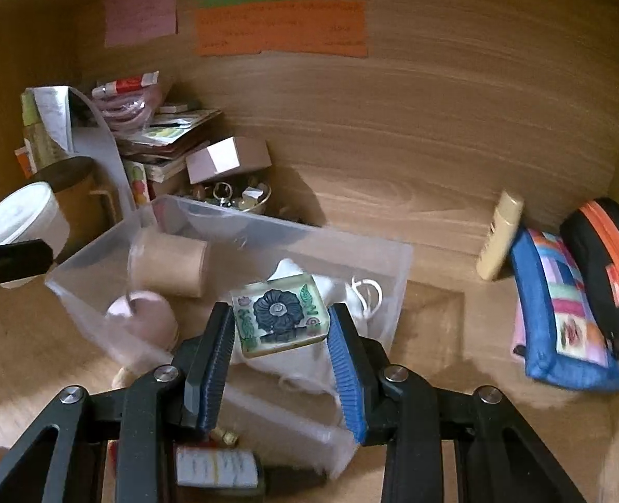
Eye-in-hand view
closer to viewer the surface at [431, 328] vs the square flower-printed tile at [279, 314]: the square flower-printed tile at [279, 314]
nearer to lens (the surface at [447, 220] / the surface at [505, 14]): the surface at [505, 14]
camera depth of the surface at [482, 322]: 28.1 centimetres
the surface at [67, 223] depth estimate: 14.6 centimetres
distance the square flower-printed tile at [279, 314] to the surface at [431, 328]: 20.6 centimetres
